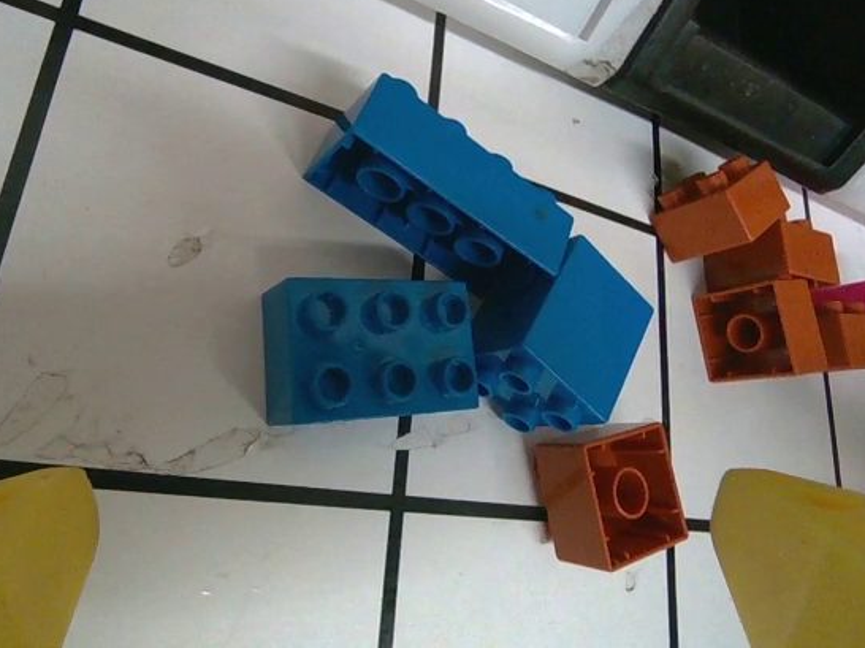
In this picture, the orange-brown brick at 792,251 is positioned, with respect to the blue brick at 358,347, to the right.
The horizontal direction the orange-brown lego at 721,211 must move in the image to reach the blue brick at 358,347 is left.
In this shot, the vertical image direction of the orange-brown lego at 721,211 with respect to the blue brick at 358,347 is up.
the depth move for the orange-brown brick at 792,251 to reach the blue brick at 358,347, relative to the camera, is closer
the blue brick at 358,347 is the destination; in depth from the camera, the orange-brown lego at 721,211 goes closer
